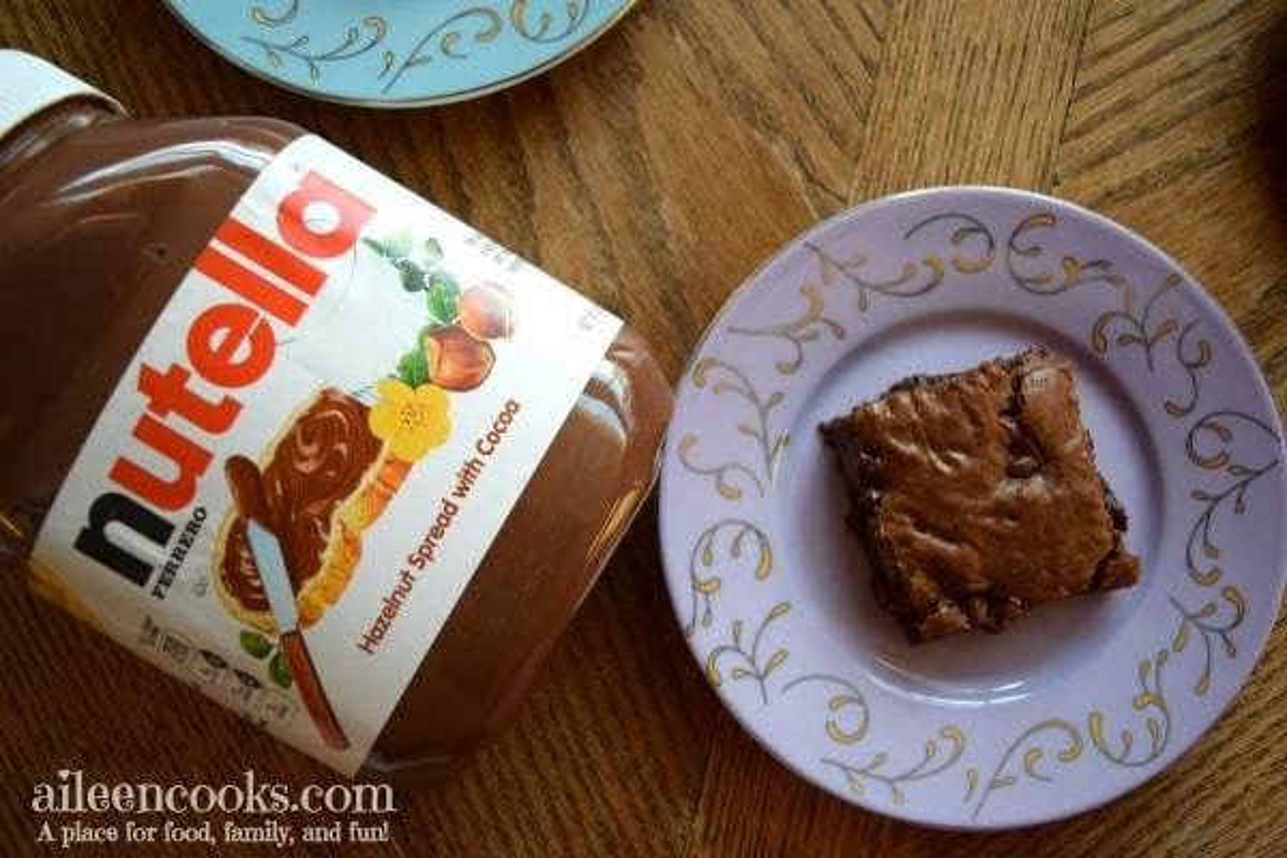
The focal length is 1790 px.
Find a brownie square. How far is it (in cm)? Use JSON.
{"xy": [979, 496], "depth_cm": 39.7}
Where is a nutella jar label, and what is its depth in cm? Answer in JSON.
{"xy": [316, 451], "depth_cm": 35.5}
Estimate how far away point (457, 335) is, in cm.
36.4
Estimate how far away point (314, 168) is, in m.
0.368
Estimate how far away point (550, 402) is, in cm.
36.4
